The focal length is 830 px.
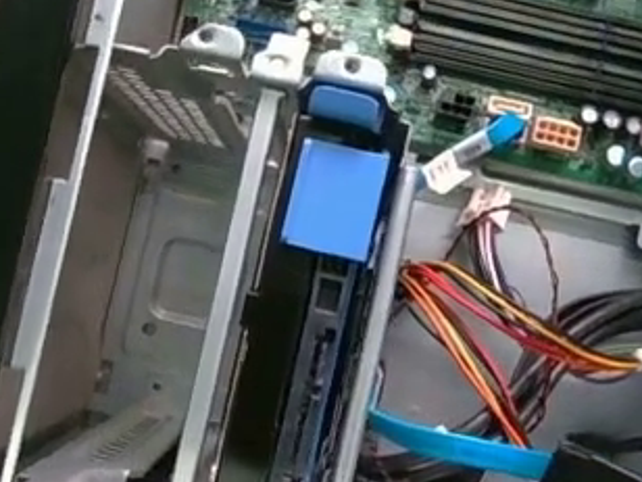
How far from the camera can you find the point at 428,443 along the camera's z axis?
0.242 m

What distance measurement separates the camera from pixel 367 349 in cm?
21.0

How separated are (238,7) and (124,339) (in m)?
0.149

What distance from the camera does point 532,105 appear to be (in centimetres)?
34.4

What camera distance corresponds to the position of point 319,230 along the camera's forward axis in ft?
0.657

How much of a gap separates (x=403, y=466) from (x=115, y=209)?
150 millimetres

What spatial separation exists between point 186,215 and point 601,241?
178mm

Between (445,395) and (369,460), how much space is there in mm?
69

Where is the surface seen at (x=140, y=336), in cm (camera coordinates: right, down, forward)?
(-7.8, 4.1, 35.3)

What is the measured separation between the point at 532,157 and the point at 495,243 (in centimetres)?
4.2

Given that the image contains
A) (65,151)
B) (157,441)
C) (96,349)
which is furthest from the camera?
(96,349)

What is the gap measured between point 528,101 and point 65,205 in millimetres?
217

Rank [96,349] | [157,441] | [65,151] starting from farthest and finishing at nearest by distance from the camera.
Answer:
[96,349], [157,441], [65,151]

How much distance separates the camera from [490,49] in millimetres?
340

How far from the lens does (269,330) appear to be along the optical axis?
203 mm

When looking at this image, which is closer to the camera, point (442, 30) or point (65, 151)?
point (65, 151)

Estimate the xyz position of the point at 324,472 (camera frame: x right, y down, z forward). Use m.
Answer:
(0.001, 0.059, 0.209)

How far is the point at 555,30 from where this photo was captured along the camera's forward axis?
0.341 meters

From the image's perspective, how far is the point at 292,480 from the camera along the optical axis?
202 mm

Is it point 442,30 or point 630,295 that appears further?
point 442,30

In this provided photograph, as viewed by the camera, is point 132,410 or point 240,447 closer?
point 240,447

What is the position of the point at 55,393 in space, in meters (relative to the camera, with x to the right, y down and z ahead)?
(-0.091, 0.052, 0.280)

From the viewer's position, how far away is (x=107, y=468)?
233 mm
